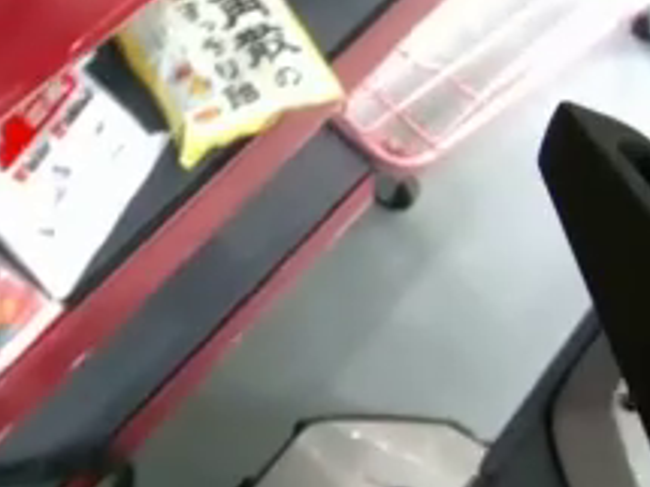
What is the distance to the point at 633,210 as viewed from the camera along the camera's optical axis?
4.59 inches

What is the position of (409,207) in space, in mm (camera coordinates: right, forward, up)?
(106, 1393, 50)

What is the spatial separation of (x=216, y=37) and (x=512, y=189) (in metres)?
0.838

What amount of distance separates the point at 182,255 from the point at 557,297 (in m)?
0.829

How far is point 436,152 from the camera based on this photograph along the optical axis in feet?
4.247

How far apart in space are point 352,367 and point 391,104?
33.9 cm

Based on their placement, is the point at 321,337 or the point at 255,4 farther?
the point at 321,337

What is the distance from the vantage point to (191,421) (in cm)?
115.7

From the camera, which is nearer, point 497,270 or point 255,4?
point 255,4

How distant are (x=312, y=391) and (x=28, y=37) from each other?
1034 millimetres

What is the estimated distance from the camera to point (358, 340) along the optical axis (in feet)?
4.234

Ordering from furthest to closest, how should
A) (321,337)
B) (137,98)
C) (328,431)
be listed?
(321,337)
(328,431)
(137,98)

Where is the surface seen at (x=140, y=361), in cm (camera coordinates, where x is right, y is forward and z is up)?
(-19.9, 105.6, -12.7)

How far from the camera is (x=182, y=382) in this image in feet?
3.570

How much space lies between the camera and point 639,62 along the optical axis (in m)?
1.662

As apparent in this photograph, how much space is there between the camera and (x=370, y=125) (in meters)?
1.292

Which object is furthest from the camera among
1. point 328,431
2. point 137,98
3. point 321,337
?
point 321,337

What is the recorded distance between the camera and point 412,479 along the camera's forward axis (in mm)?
987

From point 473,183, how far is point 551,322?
210 millimetres

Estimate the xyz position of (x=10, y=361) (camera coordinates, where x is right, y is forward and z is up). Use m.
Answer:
(-0.193, 0.590, -0.074)

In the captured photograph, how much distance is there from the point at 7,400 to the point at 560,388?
0.353 metres

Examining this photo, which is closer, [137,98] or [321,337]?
[137,98]

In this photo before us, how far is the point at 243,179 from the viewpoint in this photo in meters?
0.726
